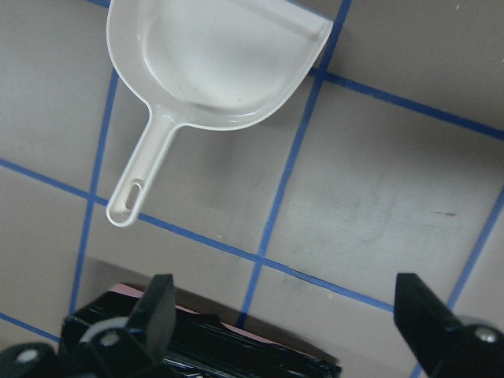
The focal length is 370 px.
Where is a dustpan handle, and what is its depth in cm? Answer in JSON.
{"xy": [131, 189], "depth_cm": 39.9}
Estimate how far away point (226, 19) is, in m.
0.414
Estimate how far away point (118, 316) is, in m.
0.440
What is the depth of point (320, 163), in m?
0.435
